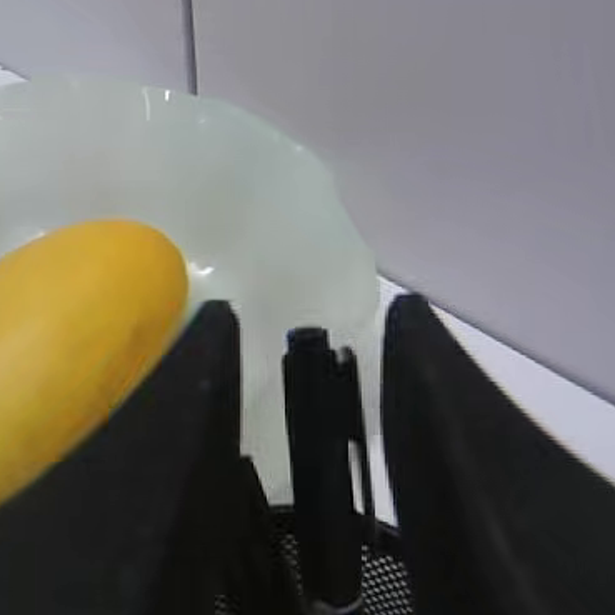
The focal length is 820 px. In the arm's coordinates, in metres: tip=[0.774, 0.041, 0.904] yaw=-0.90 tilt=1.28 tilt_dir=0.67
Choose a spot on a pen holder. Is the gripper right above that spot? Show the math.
Pen holder: pixel (382, 580)
Spot straight below the gripper: (317, 362)
Gap right in the picture ≈ 0.021 m
Gap up in the picture ≈ 0.020 m (measured in the arm's xy plane; from this camera angle, the point appears below the landing spot)
Picture right, in the arm's axes = (cos(yaw), sin(yaw)) = (cos(-0.90), sin(-0.90)) = (0.622, -0.783)
Picture up, in the arm's axes = (-sin(yaw), cos(yaw)) = (0.783, 0.622)
Move = gap right × picture right + gap up × picture up = 0.021 × (0.622, -0.783) + 0.020 × (0.783, 0.622) = (0.029, -0.004) m
Goal = tip + move = (0.774, 0.041) + (0.029, -0.004) = (0.803, 0.037) m
Distance to move = √(0.029² + (-0.004)²) = 0.029 m
Lined up (within 0.02 m)? 0.029 ≥ 0.02, so no
